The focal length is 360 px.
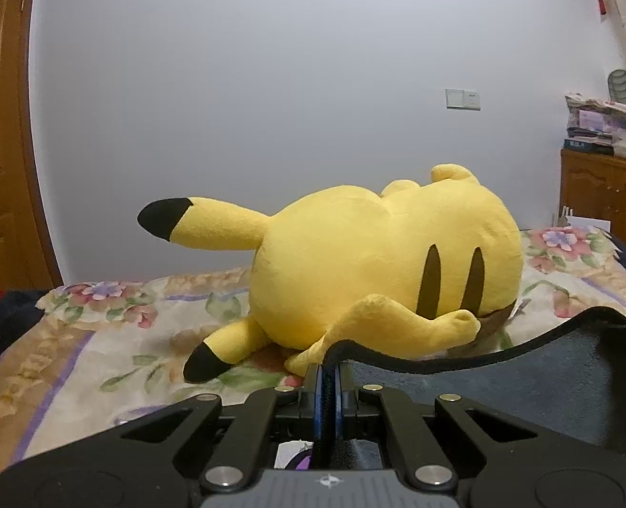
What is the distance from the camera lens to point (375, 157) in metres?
1.44

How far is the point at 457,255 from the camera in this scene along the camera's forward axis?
41.4 centimetres

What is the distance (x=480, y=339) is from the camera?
420 millimetres

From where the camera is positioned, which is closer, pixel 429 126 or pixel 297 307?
pixel 297 307

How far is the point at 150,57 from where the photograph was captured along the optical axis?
4.023 ft

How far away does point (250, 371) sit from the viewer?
44.8 centimetres

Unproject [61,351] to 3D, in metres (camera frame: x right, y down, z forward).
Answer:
(-0.417, 0.148, 0.461)

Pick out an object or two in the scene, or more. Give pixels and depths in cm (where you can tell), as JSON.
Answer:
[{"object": "floral bedspread", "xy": [104, 340], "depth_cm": 51.6}, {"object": "dark blue-grey towel", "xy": [543, 379]}]

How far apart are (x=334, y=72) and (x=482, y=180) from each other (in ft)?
2.68

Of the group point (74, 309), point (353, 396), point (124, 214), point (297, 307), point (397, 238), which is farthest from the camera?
point (124, 214)

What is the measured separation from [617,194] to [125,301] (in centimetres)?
178.0

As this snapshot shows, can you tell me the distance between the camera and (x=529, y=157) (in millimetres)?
1455

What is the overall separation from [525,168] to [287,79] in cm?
117.0

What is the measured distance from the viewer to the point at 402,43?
128.6 centimetres

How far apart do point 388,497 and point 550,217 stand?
1.95m

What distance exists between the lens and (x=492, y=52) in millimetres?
1294

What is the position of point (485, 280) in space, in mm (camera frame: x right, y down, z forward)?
(216, 30, 410)

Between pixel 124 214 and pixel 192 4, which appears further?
pixel 124 214
